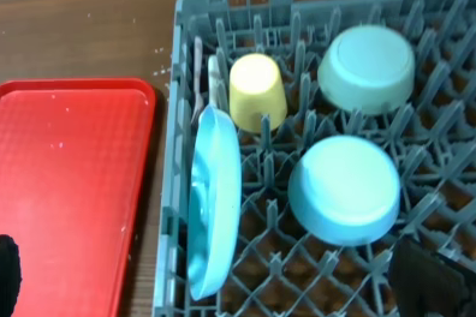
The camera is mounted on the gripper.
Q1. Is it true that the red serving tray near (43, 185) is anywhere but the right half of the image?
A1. yes

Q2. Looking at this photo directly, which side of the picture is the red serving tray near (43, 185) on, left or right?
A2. left

